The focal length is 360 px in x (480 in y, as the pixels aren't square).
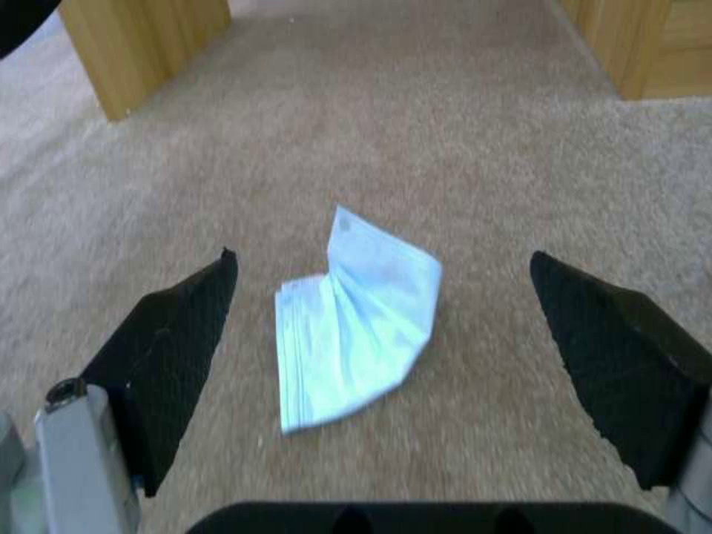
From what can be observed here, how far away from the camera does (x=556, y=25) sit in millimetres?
572

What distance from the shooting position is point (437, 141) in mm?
410

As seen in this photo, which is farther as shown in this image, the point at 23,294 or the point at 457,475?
the point at 23,294

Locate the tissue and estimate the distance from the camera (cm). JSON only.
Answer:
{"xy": [356, 327], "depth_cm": 24.8}

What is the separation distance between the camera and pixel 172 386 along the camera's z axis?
0.082 meters

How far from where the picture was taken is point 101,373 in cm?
7.1

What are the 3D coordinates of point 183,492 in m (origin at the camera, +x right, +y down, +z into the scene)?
(-0.105, 0.101, 0.216)

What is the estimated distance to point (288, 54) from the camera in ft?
2.126

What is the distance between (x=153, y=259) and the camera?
0.350m

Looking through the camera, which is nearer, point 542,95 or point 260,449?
point 260,449

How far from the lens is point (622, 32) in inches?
16.19

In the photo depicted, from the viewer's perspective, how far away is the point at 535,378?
0.750ft

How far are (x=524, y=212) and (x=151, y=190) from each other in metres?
0.411

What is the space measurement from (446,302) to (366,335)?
69 millimetres

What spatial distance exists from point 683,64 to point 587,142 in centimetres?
13.0

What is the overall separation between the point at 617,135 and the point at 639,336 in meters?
0.378

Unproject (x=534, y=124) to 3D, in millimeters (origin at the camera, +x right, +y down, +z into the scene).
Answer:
(200, -122, 407)

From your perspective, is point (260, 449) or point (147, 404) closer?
point (147, 404)
